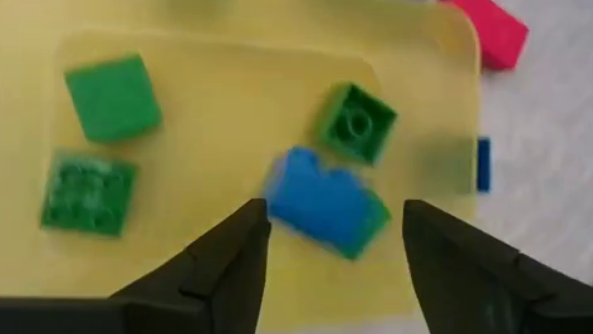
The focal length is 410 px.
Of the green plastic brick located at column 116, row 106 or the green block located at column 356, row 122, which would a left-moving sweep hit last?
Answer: The green plastic brick
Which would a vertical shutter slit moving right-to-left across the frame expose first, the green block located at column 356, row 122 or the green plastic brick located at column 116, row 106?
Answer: The green block
